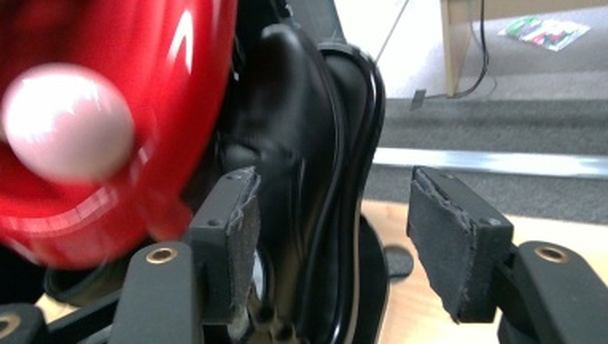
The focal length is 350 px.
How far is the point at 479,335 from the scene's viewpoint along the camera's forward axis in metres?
0.32

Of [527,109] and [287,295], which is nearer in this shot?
[287,295]

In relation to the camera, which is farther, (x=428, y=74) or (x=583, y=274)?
(x=428, y=74)

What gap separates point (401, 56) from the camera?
192.7 centimetres

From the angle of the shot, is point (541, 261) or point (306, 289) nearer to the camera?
point (541, 261)

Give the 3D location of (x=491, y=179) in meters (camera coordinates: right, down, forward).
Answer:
(0.662, 0.025, 1.214)

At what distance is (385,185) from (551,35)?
3.641 ft

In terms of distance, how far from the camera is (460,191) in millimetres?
83

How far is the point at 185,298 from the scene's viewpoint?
57mm

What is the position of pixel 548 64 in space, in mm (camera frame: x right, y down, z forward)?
(1063, -468, 1490)

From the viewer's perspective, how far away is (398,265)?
0.40 meters

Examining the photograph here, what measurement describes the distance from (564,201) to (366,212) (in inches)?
37.37

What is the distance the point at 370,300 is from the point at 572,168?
1127mm

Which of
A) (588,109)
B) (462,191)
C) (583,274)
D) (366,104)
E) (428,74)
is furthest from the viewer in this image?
(428,74)

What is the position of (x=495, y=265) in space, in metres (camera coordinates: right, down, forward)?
(0.039, 0.019, 0.070)

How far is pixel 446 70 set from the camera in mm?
1489

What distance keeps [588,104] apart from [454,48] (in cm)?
53.3

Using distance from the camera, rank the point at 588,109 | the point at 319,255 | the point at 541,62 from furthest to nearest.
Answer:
1. the point at 541,62
2. the point at 588,109
3. the point at 319,255

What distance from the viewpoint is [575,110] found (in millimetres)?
1282

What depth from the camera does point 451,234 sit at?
3.09 inches

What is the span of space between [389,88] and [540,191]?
894 millimetres

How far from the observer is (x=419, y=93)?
5.471ft

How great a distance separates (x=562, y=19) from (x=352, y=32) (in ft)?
3.61
